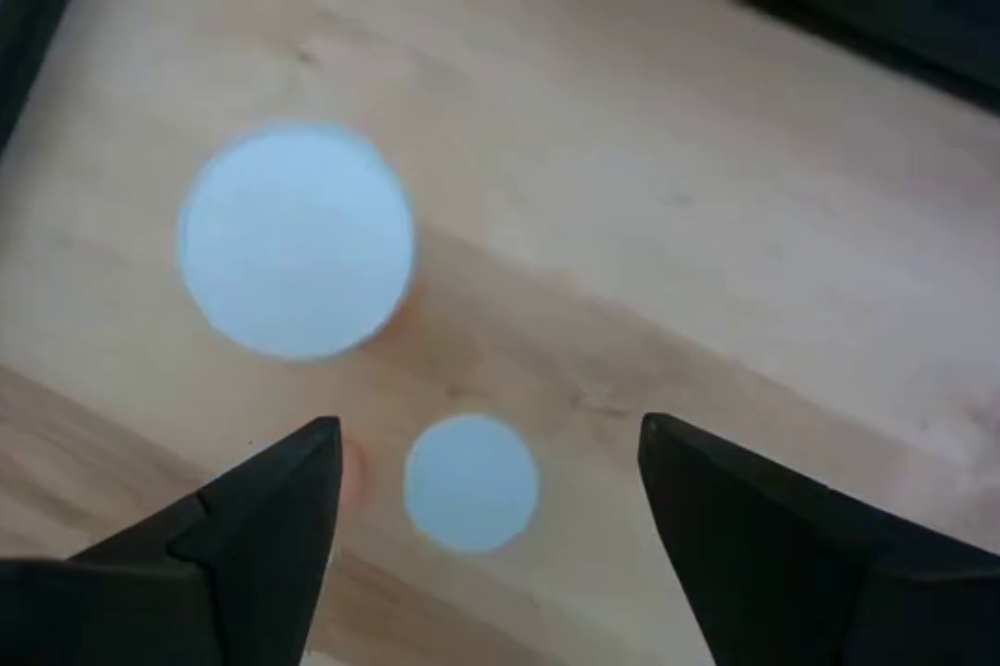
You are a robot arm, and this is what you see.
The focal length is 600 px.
Would a robot that believes the larger white cap @ column 293, row 241 is further right than the small white cap @ column 469, row 483 in this view be mistaken?
(A) yes
(B) no

(A) yes

To crop the larger white cap @ column 293, row 241 out of this picture while leaving the small white cap @ column 469, row 483 in, which edge, right or left, should the crop come from?
(A) right
(B) left

(B) left

